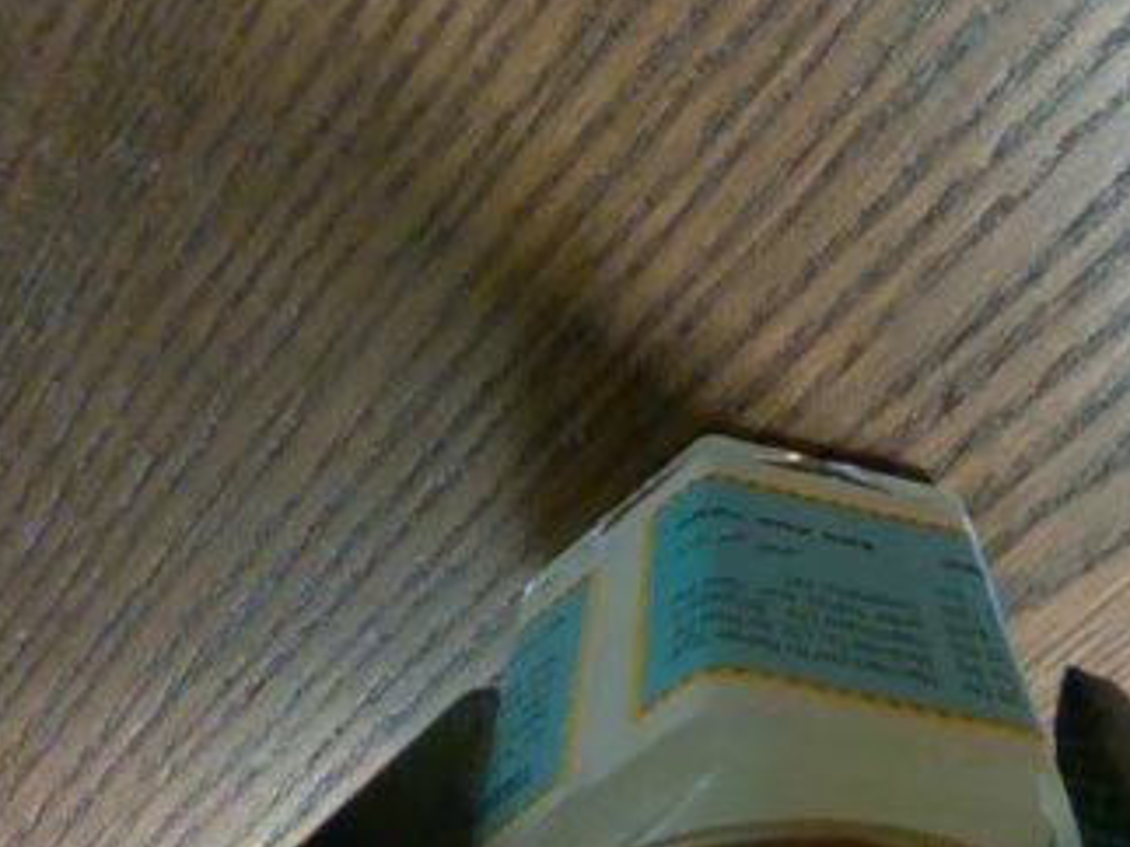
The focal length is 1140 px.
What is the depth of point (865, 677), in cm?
7.4
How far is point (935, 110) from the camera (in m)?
0.086
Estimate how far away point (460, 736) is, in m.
0.082
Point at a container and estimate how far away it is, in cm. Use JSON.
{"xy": [774, 796], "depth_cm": 6.5}
